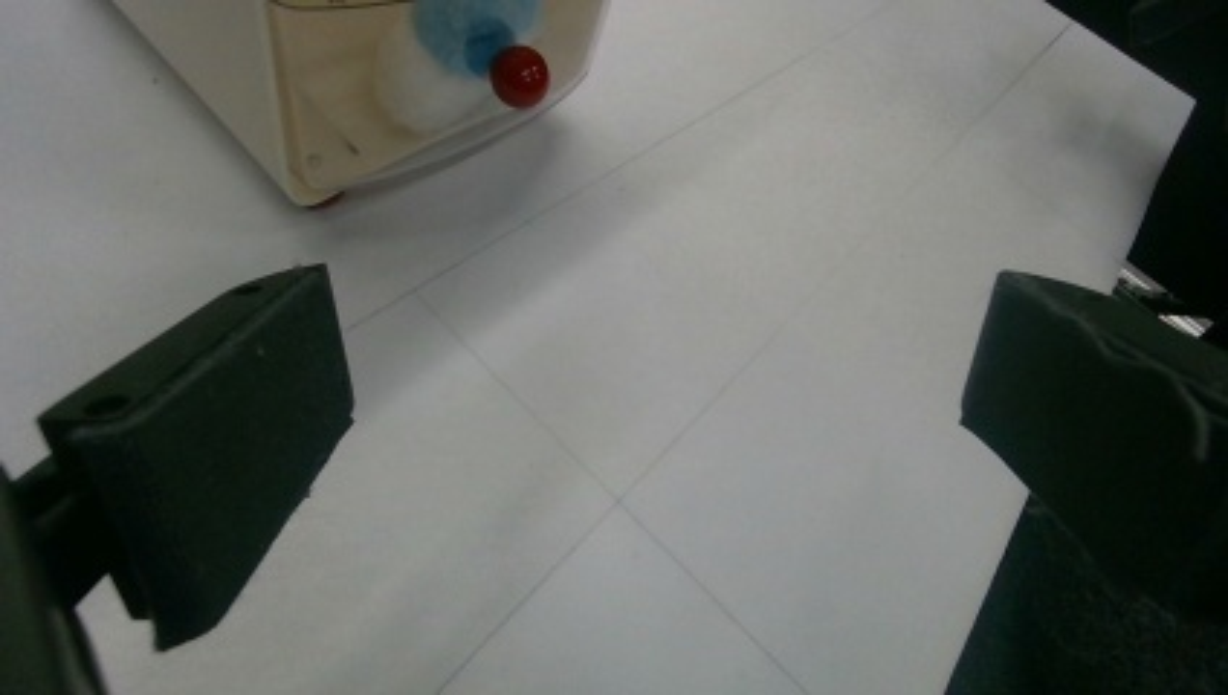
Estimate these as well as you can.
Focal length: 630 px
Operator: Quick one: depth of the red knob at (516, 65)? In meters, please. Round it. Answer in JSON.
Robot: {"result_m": 0.18}
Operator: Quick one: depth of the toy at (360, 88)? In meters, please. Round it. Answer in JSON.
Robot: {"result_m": 0.17}
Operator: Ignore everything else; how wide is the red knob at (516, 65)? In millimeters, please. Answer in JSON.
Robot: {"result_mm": 17}
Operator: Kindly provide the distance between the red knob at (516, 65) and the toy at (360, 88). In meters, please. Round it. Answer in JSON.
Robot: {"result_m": 0.04}
